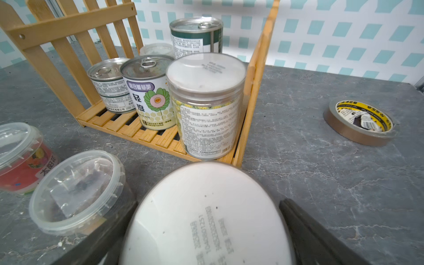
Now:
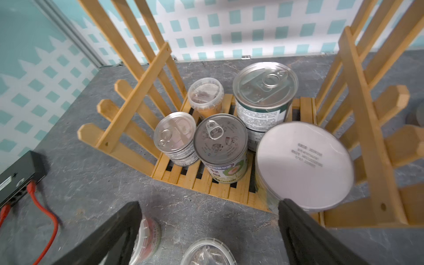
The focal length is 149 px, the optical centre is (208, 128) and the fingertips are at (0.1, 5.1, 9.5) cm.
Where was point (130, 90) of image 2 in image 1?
[74, 11]
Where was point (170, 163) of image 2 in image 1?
[104, 110]
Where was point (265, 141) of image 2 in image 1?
[183, 60]
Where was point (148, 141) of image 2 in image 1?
[83, 75]
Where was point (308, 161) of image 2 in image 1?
[211, 70]
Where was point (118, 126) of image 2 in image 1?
[45, 30]
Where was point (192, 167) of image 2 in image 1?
[125, 115]
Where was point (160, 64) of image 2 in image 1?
[119, 14]
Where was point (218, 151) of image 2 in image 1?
[142, 73]
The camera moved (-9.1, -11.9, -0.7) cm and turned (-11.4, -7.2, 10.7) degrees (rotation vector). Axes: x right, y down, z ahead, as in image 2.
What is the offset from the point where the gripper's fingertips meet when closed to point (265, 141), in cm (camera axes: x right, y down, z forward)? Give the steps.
Same point in image 1: (183, 60)
Lens distortion: small
Corrected for the turn = (183, 60) rotated by (11.4, 7.2, -10.7) degrees = (184, 27)
Disparity in y = 27 - 141 = -114 px
Pixels from centre = 27 - 128 = -101 px
Depth = (focal length * move down - pixels from centre * move ahead) / disparity = (149 * (-11.9) - (-101) * (-0.7)) / (-114) = (-1773.1 - 70.7) / (-114) = -1843.8 / (-114) = 16.2 cm
Right of the camera = (x - centre x) * depth / focal length = (265 - 208) * 16.2 / 149 = 6.2 cm
Down from the camera = (y - centre y) * depth / focal length = (141 - 128) * 16.2 / 149 = 1.4 cm
Offset = (right, down, depth) - fingertips = (6.2, 1.4, 16.2) - (0.1, 5.1, 9.5) = (6.1, -3.7, 6.7) cm
Between the fingers? no
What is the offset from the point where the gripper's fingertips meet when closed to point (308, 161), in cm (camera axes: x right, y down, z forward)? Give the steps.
Same point in image 1: (211, 70)
Lens distortion: small
Corrected for the turn = (211, 70) rotated by (11.4, 7.2, -10.7) degrees = (216, 31)
Disparity in y = 31 - 161 = -130 px
Pixels from centre = 31 - 128 = -97 px
Depth = (focal length * move down - pixels from centre * move ahead) / disparity = (149 * (-11.9) - (-97) * (-0.7)) / (-130) = (-1773.1 - 67.9) / (-130) = -1841 / (-130) = 14.2 cm
Right of the camera = (x - centre x) * depth / focal length = (308 - 208) * 14.2 / 149 = 9.5 cm
Down from the camera = (y - centre y) * depth / focal length = (161 - 128) * 14.2 / 149 = 3.1 cm
Offset = (right, down, depth) - fingertips = (9.5, 3.1, 14.2) - (0.1, 5.1, 9.5) = (9.4, -2.0, 4.7) cm
Between the fingers? no
